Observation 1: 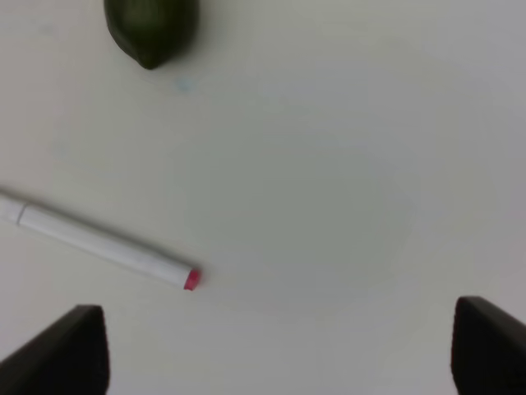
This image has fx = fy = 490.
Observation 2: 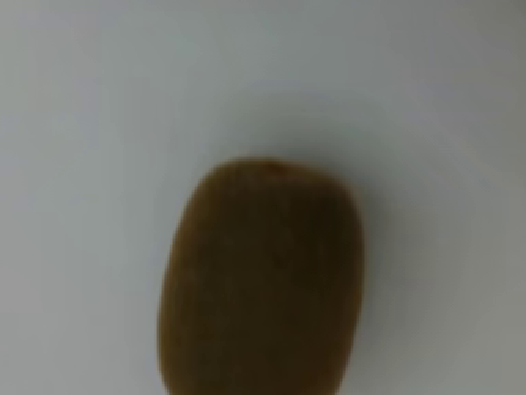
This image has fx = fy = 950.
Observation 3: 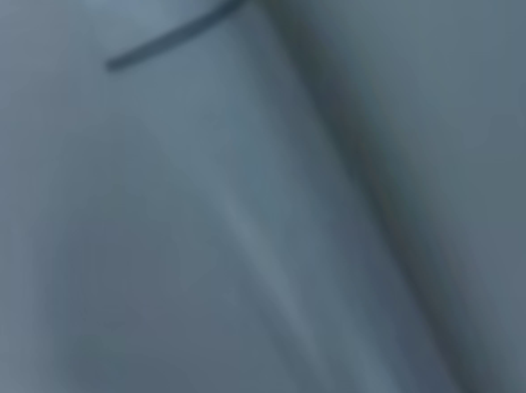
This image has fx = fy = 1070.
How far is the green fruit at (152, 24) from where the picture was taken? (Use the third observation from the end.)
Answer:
The depth is 26.9 cm.
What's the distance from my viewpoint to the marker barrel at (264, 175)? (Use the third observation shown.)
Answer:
I'd estimate 12.3 cm.
